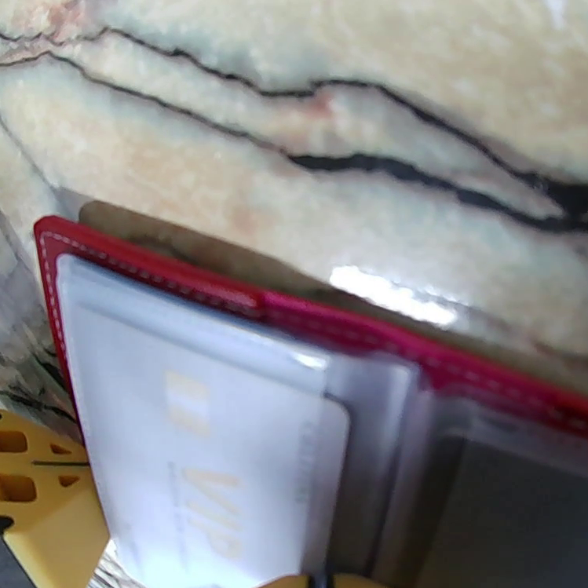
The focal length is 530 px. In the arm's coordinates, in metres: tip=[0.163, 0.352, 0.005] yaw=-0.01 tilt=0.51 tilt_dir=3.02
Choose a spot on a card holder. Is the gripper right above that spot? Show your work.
Card holder: at (462, 467)
Where the gripper would land: (345, 541)
Offset right in the image ≈ 0.021 m
Offset up in the image ≈ 0.033 m
Image right, in the arm's axes = (cos(yaw), sin(yaw)) = (cos(-0.01), sin(-0.01)) = (1.000, -0.010)
Image up, in the arm's axes = (-sin(yaw), cos(yaw)) = (0.010, 1.000)
Move = offset right · image right + offset up · image up = 0.021 · (1.000, -0.010) + 0.033 · (0.010, 1.000) = (0.021, 0.033) m
Target = tip + move = (0.163, 0.352) + (0.021, 0.033) = (0.184, 0.385) m
Distance to move = √(0.021² + 0.033²) = 0.039 m
Lined up (within 0.02 m)? 0.039 ≥ 0.02, so no
